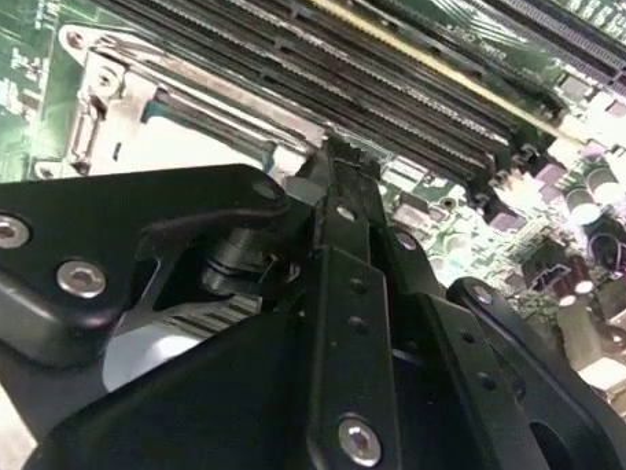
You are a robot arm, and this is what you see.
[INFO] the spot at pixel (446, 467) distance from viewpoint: 7.6 cm
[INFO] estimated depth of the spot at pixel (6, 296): 6.4 cm
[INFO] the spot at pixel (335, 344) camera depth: 7.7 cm
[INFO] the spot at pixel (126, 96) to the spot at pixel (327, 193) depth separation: 3.2 cm
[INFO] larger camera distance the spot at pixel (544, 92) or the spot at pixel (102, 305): the spot at pixel (544, 92)
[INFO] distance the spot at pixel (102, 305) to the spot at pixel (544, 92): 12.7 cm
